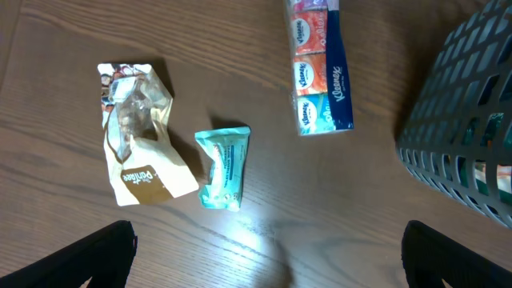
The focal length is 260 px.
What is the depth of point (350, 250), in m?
0.41
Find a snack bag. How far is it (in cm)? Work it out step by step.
Position in the image: (150, 175)
Edges: (119, 64), (159, 202)
Span in pixels = √((159 − 119)² + (202 − 64)²) = 144 px
Physical span ≈ 22.5 cm
Distance from the camera = focal length × physical span ÷ span in pixels = 260 × 22.5 ÷ 144 = 40.6 cm
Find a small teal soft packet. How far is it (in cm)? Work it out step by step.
Position in the image: (222, 142)
Edges: (222, 129), (222, 208)
Span in pixels = 208 − 129 = 79 px
Physical span ≈ 11.7 cm
Distance from the camera = focal length × physical span ÷ span in pixels = 260 × 11.7 ÷ 79 = 38.5 cm
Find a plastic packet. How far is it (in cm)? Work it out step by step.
Position in the image: (321, 94)
Edges: (292, 68), (346, 63)
Span in pixels = √((346 − 292)² + (68 − 63)²) = 54 px
Physical span ≈ 7.1 cm
Distance from the camera = focal length × physical span ÷ span in pixels = 260 × 7.1 ÷ 54 = 34.2 cm
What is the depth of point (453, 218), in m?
0.39
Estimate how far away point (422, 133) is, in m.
0.30
